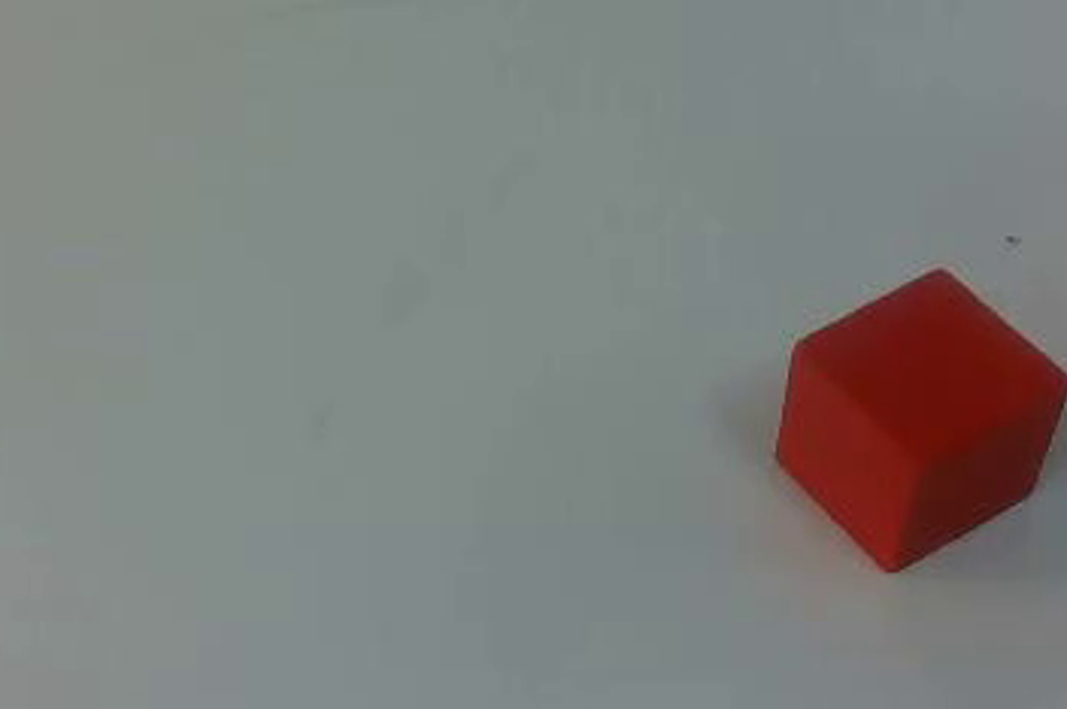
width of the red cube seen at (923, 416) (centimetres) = 7
